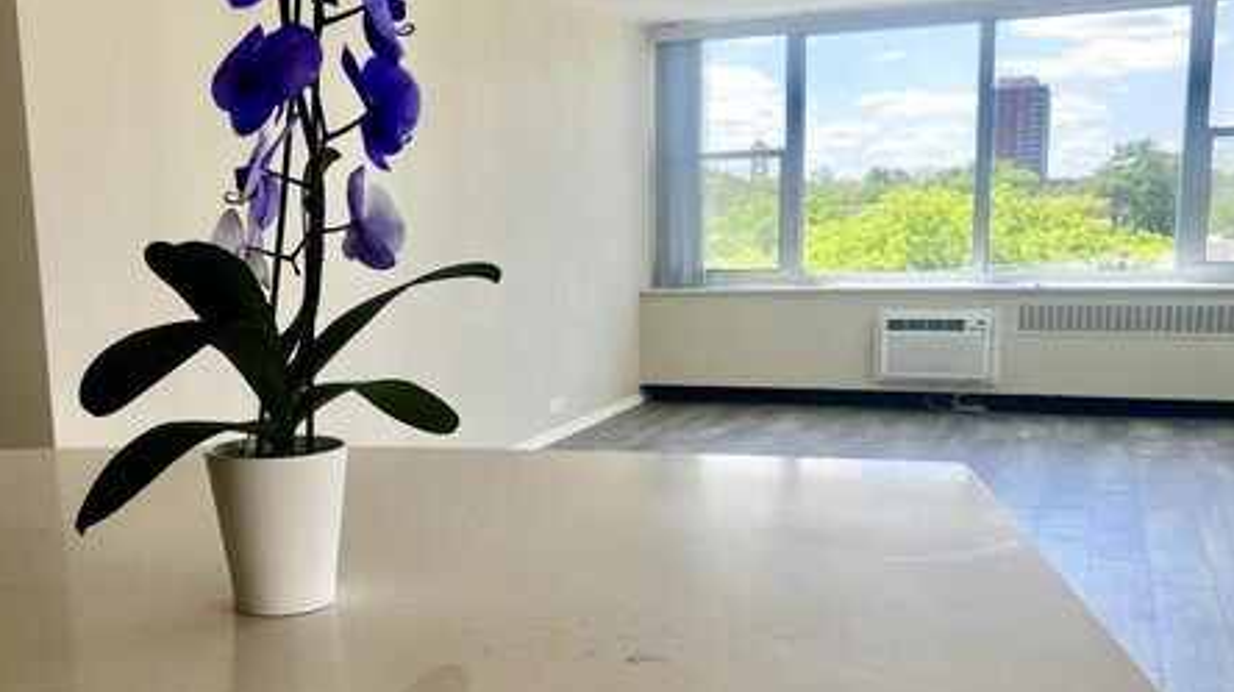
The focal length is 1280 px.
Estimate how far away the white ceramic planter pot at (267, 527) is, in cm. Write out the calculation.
Opposite edges: (250, 440), (252, 617)
Physical size ≈ 13.7 cm
Size in the image = √((252 - 250)² + (617 - 440)²) = 177 px
Depth = focal length · physical size / size in the image = 1280 · 13.7 / 177 = 99.1 cm
